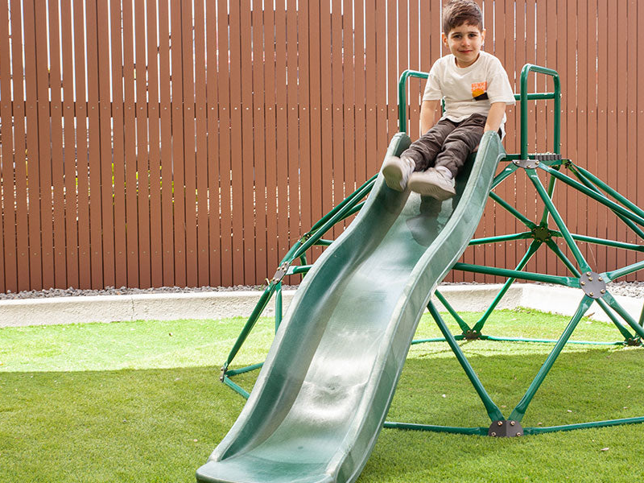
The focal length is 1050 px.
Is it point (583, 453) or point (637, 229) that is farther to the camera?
point (637, 229)

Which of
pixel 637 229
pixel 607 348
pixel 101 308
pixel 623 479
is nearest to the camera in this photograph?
pixel 623 479

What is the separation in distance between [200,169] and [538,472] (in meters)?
5.51

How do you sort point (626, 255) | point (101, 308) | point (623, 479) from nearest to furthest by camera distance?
1. point (623, 479)
2. point (101, 308)
3. point (626, 255)

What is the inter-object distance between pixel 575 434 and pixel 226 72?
17.3 ft

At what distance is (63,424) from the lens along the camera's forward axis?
175 inches

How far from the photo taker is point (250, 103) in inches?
342

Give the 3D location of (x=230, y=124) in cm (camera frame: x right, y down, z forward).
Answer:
(-75, -97, 869)

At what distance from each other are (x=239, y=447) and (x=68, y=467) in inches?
25.0

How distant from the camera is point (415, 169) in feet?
16.7

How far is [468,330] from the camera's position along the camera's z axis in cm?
651

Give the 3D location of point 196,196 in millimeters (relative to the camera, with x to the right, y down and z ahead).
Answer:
(-1030, -369, 8695)

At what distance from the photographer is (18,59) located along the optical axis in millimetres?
8380

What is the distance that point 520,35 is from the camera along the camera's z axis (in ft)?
28.7

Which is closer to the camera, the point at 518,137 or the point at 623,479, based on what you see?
the point at 623,479

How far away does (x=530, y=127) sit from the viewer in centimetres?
893

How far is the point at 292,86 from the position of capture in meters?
8.71

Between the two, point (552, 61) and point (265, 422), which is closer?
point (265, 422)

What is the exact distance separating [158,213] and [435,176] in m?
4.25

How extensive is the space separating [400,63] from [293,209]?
1.51m

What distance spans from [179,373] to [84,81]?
3.67 metres

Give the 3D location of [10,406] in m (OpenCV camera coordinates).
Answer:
(-1.40, 0.74, 4.79)

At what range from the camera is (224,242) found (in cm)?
876
